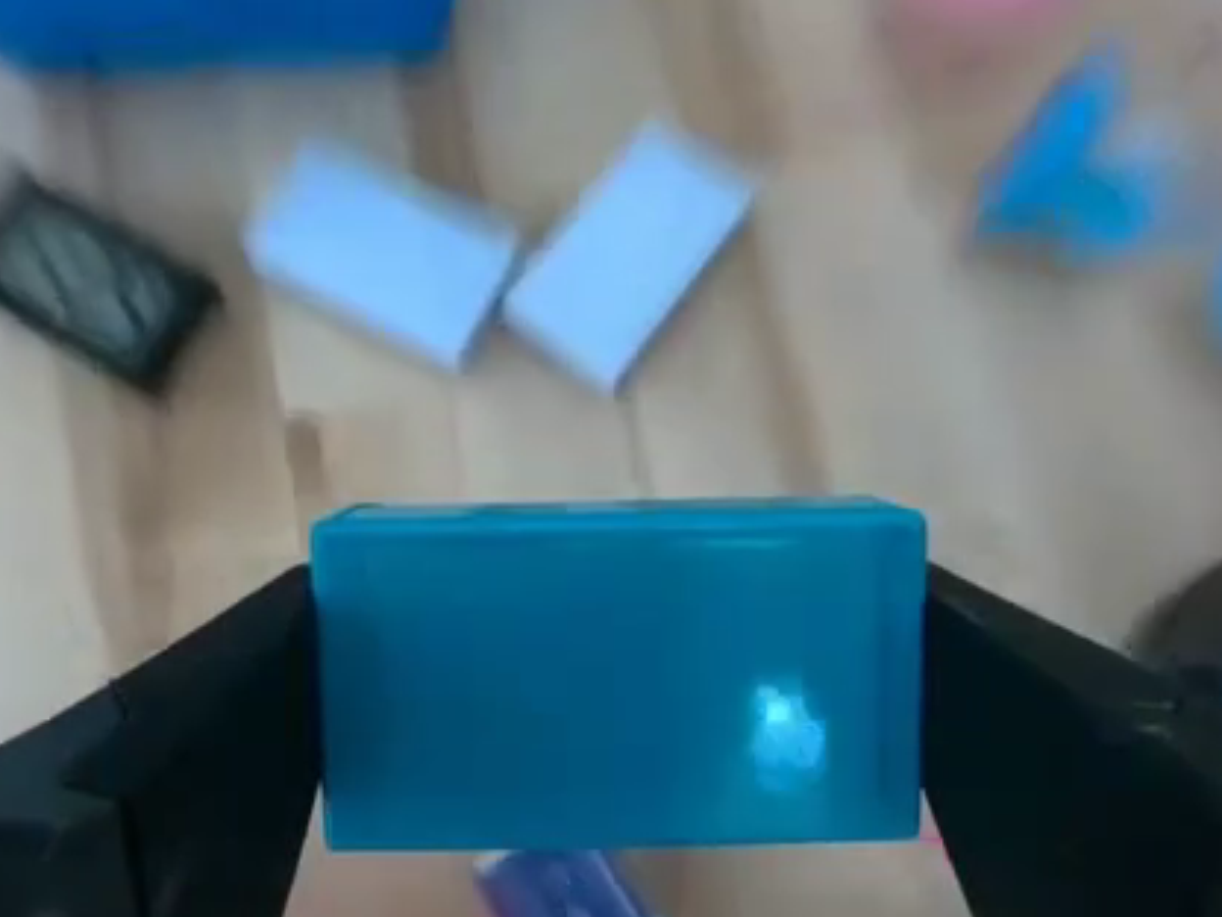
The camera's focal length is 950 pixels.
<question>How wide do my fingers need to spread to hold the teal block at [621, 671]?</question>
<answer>3.3 cm</answer>
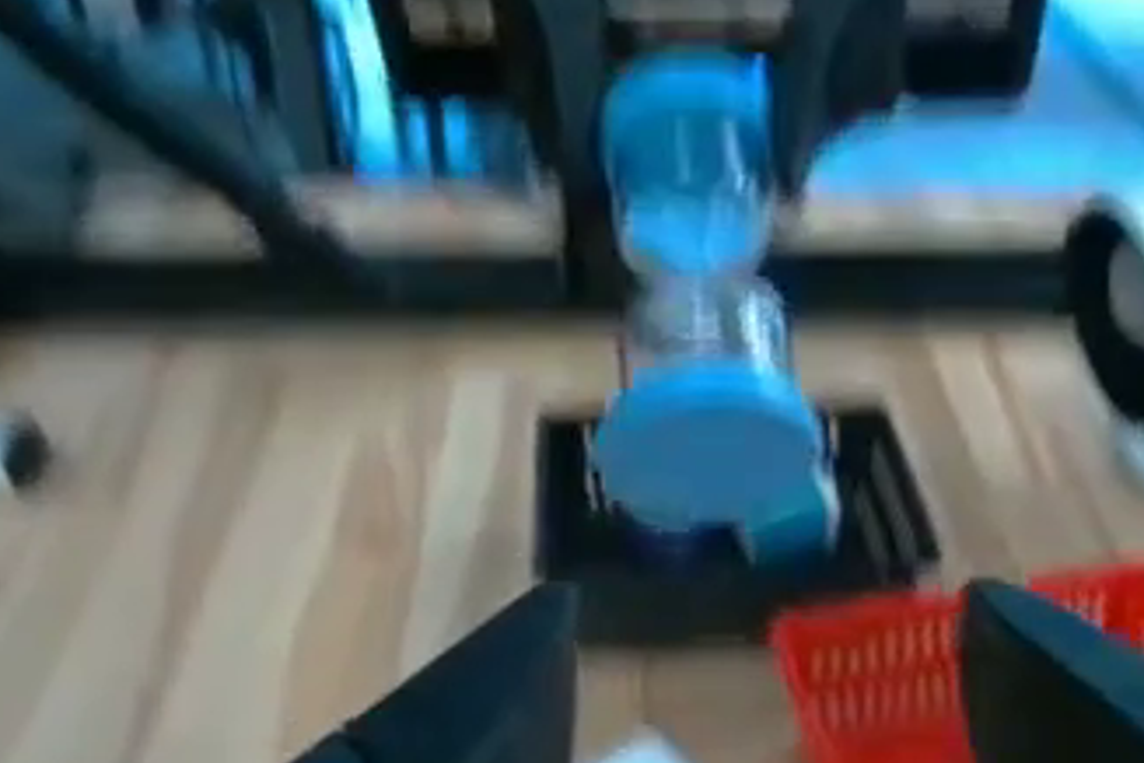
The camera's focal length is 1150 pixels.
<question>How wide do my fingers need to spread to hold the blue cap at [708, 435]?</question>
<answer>4.3 cm</answer>
